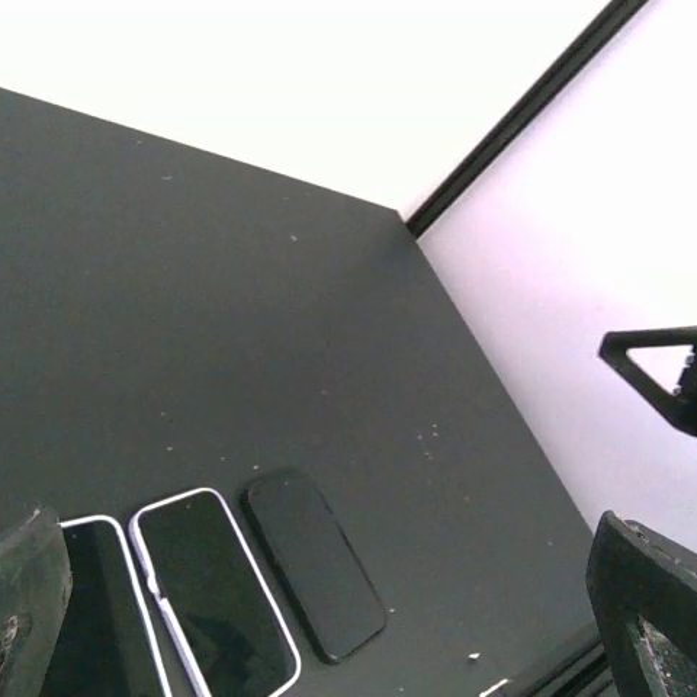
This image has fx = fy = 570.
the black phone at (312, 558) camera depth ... 47.1 cm
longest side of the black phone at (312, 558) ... 15.3 cm
